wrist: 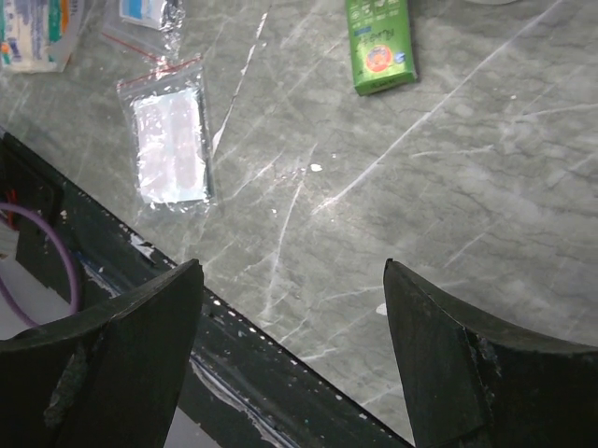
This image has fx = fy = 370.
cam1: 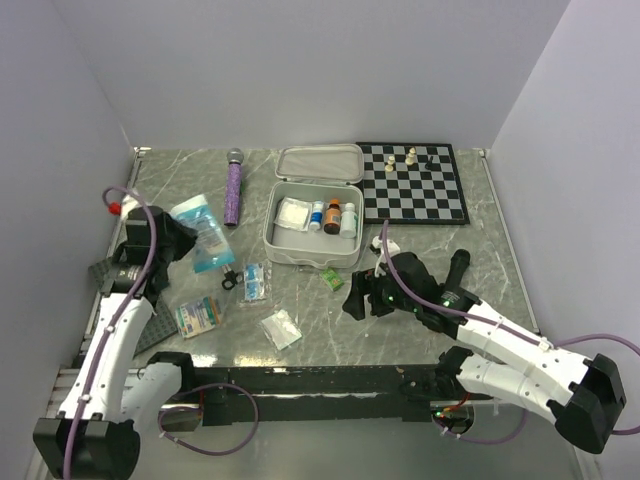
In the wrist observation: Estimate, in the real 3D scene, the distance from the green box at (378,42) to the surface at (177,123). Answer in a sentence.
The direct distance between the green box at (378,42) and the surface at (177,123) works out to 6.7 inches.
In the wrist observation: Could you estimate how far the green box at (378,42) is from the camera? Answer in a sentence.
The camera is separated from the green box at (378,42) by 8.3 inches.
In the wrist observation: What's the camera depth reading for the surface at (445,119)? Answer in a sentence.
From the lens, the surface at (445,119) is about 8.5 inches away.
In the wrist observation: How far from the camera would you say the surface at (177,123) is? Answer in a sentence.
The surface at (177,123) is at a depth of 11.6 inches.
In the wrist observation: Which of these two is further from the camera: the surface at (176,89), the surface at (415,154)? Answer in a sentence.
Depth comparison of the surface at (176,89) and the surface at (415,154): the farther is the surface at (176,89).
